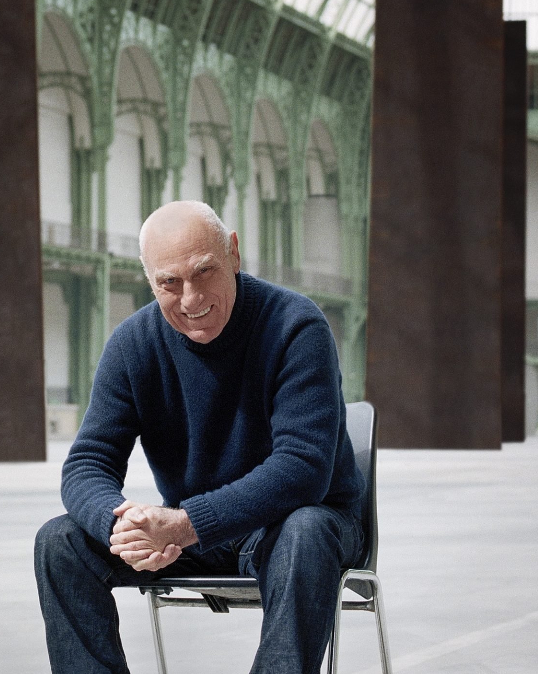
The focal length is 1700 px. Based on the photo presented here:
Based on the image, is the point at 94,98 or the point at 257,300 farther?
the point at 94,98

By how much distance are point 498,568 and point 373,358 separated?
12746 millimetres

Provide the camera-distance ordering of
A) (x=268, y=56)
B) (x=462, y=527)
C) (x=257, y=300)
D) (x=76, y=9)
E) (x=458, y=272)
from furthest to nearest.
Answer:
1. (x=268, y=56)
2. (x=76, y=9)
3. (x=458, y=272)
4. (x=462, y=527)
5. (x=257, y=300)

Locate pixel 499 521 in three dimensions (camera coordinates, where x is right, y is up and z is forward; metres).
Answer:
(1.53, -1.23, 11.33)

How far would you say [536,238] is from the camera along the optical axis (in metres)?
57.3

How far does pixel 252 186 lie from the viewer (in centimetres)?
5280

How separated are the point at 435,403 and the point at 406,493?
274 inches

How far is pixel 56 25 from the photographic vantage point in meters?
40.4

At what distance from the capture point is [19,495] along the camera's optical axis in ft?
45.0

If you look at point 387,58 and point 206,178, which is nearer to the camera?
point 387,58

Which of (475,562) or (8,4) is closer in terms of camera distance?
(475,562)

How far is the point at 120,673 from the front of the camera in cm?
345

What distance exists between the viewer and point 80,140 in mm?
42857

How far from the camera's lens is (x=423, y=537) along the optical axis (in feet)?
33.0

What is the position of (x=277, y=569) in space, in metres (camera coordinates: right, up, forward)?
(0.02, -0.46, 3.38)

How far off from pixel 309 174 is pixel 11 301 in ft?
135

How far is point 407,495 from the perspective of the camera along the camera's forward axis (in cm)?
1408

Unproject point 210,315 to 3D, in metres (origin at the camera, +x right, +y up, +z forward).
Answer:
(-0.12, 0.05, 3.59)

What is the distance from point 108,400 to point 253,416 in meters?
0.32

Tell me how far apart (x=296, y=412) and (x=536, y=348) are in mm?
53062

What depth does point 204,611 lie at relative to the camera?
6.82m

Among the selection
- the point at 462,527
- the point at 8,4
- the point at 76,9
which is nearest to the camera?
the point at 462,527

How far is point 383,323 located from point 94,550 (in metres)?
17.6
